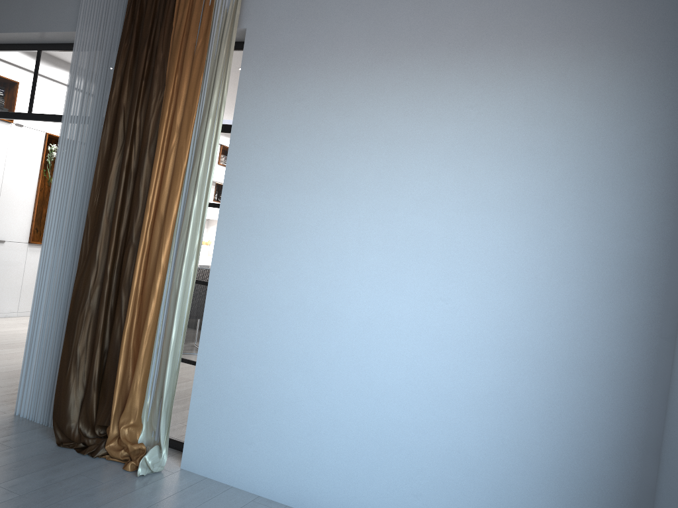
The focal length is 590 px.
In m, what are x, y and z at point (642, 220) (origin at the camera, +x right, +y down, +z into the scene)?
(1.38, -0.08, 2.67)

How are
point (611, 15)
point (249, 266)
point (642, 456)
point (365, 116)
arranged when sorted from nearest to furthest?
1. point (642, 456)
2. point (611, 15)
3. point (365, 116)
4. point (249, 266)

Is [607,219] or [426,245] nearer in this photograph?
[607,219]

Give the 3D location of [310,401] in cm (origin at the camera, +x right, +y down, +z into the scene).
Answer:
(-16, 90, 324)

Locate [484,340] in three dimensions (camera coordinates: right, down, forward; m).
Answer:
(0.72, 0.51, 2.90)

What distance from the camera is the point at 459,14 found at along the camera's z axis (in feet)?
10.1

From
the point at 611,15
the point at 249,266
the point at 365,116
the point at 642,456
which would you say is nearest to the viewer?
the point at 642,456

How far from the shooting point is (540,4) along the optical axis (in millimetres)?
2914

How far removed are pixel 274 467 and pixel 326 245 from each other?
128 centimetres

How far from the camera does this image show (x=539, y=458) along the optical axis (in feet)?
9.05

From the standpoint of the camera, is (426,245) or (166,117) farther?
(166,117)

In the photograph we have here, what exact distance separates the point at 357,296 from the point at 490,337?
2.39 ft

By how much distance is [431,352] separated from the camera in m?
3.00

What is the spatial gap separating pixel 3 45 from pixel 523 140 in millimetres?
4215

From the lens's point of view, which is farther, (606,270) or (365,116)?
(365,116)

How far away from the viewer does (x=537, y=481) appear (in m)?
2.76

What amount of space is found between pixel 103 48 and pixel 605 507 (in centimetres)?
398

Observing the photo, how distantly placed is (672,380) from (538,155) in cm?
116

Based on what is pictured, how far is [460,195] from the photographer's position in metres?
3.00

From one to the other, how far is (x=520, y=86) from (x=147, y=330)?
8.20ft

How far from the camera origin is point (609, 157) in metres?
2.74

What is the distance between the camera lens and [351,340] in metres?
3.17

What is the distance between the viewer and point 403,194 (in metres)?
3.12
